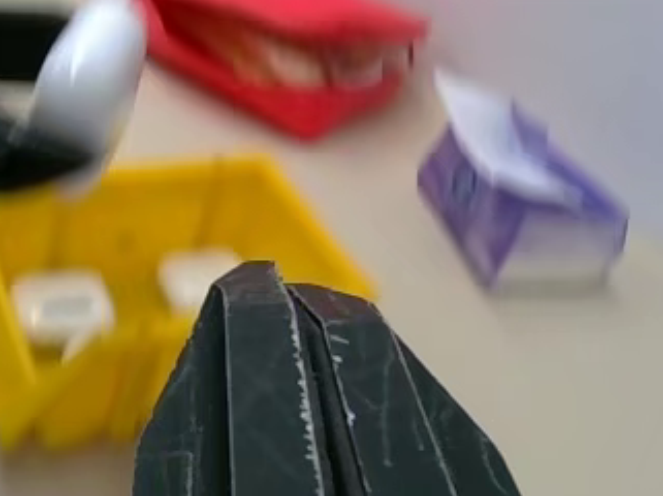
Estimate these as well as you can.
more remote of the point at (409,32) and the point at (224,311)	point at (409,32)
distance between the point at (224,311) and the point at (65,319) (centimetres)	33
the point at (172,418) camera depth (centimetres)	7
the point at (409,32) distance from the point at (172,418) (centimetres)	67
